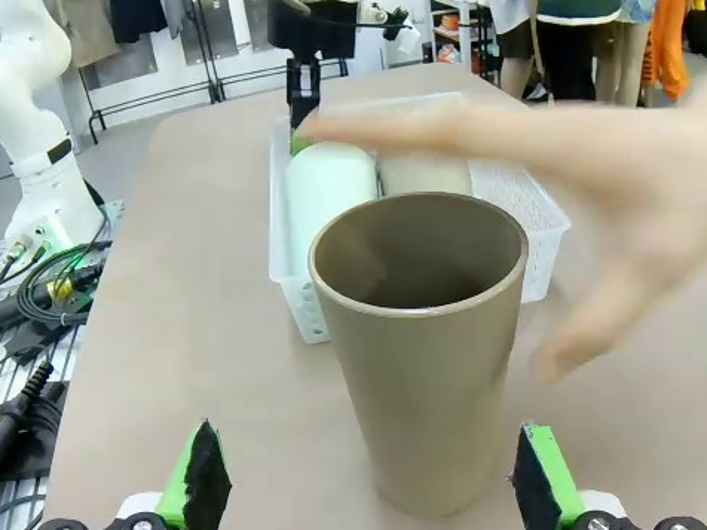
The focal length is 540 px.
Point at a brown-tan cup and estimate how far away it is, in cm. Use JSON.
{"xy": [416, 273], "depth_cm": 25.4}
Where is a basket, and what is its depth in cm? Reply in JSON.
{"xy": [538, 204], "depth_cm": 40.0}
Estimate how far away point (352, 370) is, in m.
0.212
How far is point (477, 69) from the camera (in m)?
2.892
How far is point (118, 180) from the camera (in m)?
2.857
